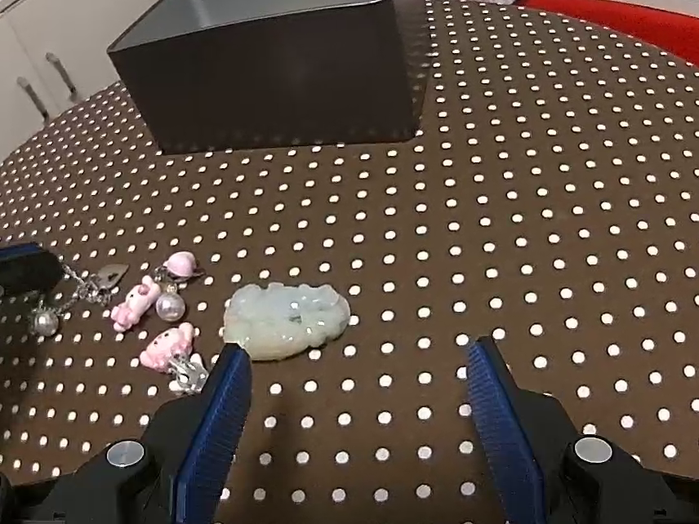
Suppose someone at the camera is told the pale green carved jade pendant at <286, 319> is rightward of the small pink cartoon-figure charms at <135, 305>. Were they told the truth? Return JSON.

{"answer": "yes"}

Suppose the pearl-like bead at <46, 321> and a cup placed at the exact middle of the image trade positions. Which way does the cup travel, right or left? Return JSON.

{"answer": "left"}

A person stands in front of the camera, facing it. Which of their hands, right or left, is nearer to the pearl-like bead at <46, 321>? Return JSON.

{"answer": "right"}

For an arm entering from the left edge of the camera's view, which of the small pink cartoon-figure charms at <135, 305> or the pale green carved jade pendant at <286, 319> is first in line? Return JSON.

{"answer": "the small pink cartoon-figure charms"}

